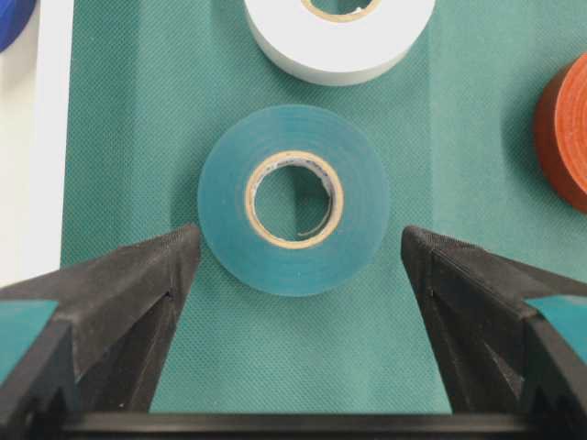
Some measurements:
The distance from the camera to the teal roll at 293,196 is 23.5 centimeters.
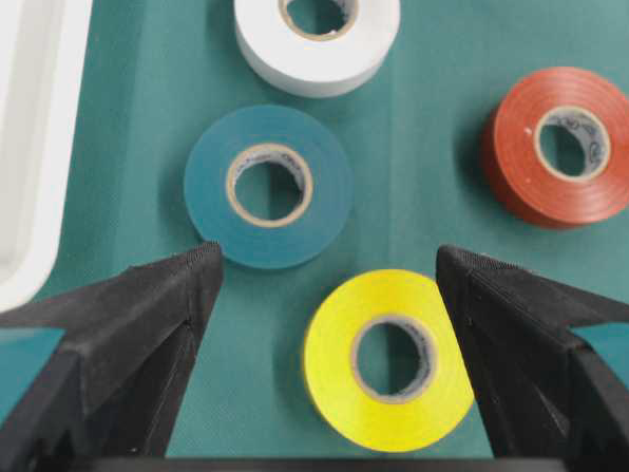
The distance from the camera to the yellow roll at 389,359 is 29.5 centimeters.
